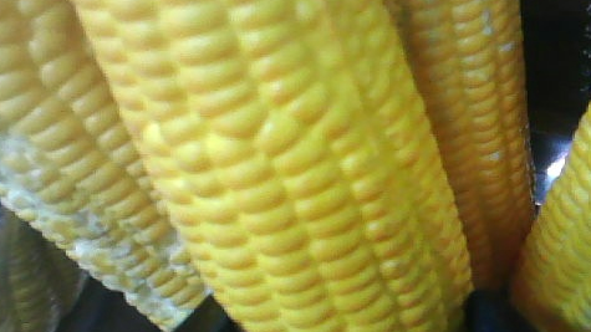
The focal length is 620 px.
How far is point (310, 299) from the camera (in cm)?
9.0
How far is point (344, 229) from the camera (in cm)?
8.4
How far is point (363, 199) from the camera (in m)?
0.084
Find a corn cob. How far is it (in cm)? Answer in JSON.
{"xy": [225, 39], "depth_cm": 7.2}
